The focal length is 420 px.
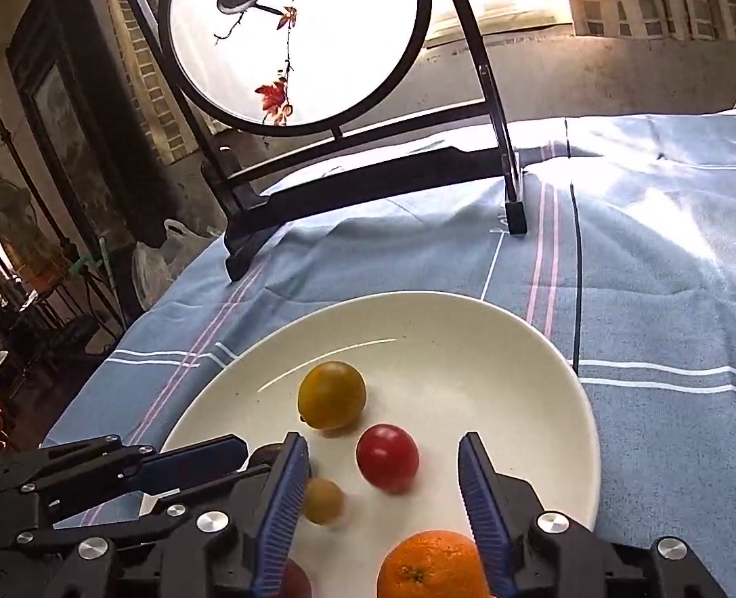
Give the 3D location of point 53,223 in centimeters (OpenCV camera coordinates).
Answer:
(-164.5, -44.0, 170.8)

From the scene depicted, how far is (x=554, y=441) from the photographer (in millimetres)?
167

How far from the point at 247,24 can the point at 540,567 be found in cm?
49.3

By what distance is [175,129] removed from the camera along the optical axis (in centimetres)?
108.9

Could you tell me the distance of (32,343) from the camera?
2916 millimetres

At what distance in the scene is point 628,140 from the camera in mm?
432

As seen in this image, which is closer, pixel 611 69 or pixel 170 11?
pixel 170 11

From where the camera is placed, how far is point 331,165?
0.694 metres

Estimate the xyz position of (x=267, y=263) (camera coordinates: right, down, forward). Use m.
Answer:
(-0.118, -0.043, 0.482)

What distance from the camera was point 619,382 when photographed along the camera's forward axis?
0.200 metres

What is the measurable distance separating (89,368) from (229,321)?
2.544m

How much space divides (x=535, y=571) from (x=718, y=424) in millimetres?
170

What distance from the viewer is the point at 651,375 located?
0.193 m

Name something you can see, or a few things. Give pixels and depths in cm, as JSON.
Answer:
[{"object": "round painted screen", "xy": [292, 6], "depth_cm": 35.1}, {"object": "tan fruit", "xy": [323, 500], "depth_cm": 18.5}, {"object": "red fruit", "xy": [388, 458], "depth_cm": 18.5}, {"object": "orange", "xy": [435, 585], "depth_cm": 11.7}, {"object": "blue striped cloth", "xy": [720, 351], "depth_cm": 17.8}]

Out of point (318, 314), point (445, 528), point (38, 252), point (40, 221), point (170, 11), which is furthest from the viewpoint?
point (38, 252)

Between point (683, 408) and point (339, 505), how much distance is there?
0.620 ft

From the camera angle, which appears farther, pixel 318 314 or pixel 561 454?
pixel 318 314

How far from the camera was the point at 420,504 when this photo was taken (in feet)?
0.604
